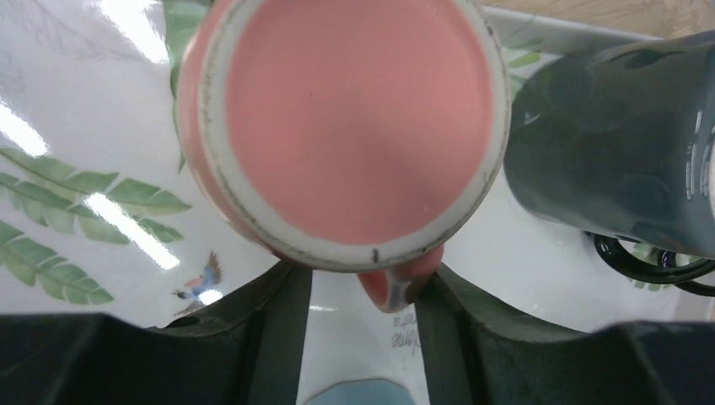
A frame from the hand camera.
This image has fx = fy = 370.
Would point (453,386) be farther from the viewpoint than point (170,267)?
No
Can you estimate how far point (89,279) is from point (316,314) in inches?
3.9 in
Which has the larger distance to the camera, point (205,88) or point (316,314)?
Point (316,314)
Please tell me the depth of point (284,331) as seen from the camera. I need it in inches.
3.7 in
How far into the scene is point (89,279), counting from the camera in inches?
6.0 in
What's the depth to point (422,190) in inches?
2.9 in
